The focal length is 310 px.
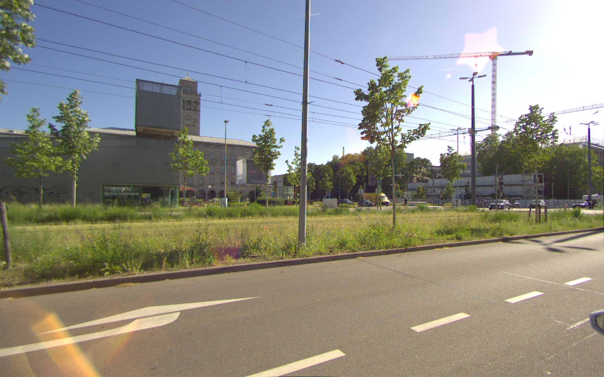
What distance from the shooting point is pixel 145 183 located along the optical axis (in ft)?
109

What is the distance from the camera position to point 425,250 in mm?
7788

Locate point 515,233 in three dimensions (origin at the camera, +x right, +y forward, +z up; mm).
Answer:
(7524, 11014, -1474)

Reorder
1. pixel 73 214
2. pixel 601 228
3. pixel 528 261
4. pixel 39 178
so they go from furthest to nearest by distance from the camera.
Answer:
pixel 39 178, pixel 601 228, pixel 73 214, pixel 528 261

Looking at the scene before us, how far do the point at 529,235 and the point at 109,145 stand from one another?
35.5 meters

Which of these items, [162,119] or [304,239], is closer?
[304,239]

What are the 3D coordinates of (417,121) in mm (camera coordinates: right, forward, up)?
(3957, 10843, 2323)

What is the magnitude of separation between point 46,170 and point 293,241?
3274 cm

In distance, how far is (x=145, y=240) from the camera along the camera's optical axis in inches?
312

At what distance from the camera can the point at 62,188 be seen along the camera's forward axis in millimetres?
29995

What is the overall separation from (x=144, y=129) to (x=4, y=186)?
44.3 ft

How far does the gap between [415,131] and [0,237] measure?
1064 cm

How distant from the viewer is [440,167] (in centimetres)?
3086

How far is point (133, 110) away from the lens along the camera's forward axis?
107 feet

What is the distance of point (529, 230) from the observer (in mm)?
12033

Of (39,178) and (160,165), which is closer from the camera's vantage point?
(39,178)

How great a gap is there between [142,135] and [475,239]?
36876mm

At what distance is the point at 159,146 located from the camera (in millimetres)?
33926

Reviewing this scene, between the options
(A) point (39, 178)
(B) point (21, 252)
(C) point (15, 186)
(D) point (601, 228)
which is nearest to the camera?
(B) point (21, 252)

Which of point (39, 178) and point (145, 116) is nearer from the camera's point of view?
point (39, 178)

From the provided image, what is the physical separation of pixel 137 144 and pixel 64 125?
2022cm

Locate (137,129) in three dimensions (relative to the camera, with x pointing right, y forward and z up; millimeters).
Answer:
(-19163, 35561, 6807)

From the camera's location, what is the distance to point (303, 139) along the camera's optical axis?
7298 millimetres
